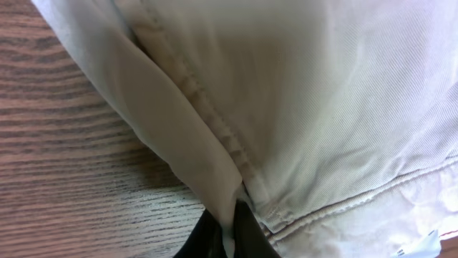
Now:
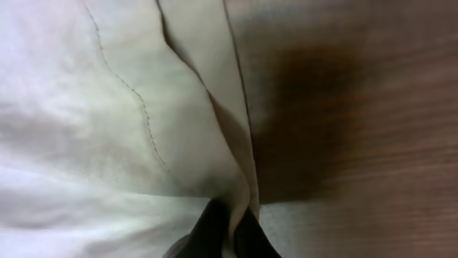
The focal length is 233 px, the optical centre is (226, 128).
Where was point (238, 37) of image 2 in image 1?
out of view
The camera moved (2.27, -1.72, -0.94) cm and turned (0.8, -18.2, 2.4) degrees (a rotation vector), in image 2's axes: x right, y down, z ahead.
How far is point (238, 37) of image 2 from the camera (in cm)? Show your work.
In image 1: out of view, so can't triangulate
Depth by eye ≈ 8.1 cm
